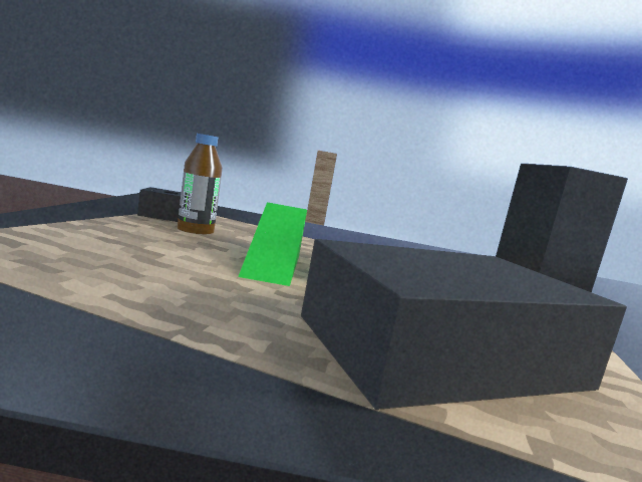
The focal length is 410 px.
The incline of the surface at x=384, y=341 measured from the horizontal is 89 degrees.
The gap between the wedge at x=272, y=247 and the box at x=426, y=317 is 7.9 centimetres.
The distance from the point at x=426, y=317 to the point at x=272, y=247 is 27.6 centimetres.
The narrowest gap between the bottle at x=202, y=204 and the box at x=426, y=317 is 29.3 centimetres.
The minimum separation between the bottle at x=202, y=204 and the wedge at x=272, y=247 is 8.8 centimetres.
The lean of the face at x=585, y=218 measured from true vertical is 0 degrees.
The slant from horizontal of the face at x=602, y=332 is 90 degrees.
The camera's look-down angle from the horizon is 11 degrees.
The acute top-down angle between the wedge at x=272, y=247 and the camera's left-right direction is 89 degrees.
